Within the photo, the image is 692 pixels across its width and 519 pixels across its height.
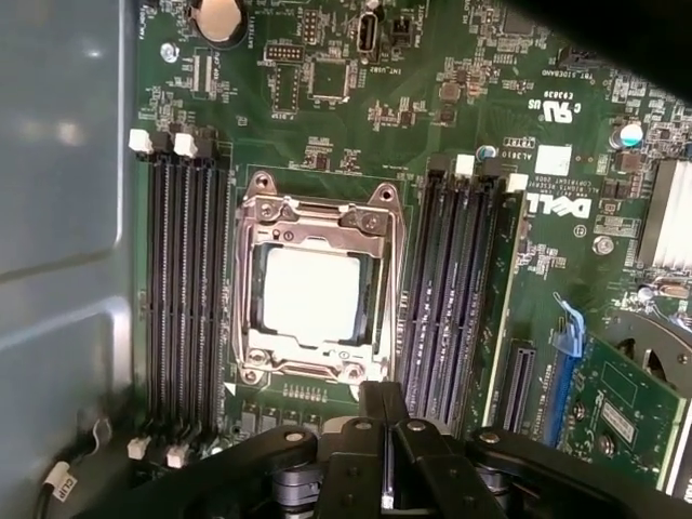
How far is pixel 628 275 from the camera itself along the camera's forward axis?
7.03 inches

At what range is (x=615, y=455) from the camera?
5.56 inches

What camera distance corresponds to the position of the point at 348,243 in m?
0.184

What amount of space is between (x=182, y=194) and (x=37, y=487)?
135 millimetres

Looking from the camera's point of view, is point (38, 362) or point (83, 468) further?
point (83, 468)

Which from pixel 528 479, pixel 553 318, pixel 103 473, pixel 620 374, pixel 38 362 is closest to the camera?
pixel 528 479

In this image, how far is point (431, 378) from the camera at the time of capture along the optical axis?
196mm

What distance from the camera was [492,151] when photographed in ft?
0.563

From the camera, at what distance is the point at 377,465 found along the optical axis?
93 millimetres

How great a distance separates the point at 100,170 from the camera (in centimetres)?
18.0

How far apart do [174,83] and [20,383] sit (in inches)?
5.38

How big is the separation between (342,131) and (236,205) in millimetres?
58

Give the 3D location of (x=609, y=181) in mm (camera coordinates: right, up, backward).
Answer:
(107, 34, -173)

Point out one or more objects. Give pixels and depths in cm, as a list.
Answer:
- motherboard (434,107): 17.7 cm
- cpu (314,294): 19.0 cm

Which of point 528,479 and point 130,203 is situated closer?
point 528,479

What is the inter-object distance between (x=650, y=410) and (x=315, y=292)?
127 millimetres

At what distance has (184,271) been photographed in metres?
0.202

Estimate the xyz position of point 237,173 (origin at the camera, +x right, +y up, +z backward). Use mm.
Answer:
(-49, 41, -193)
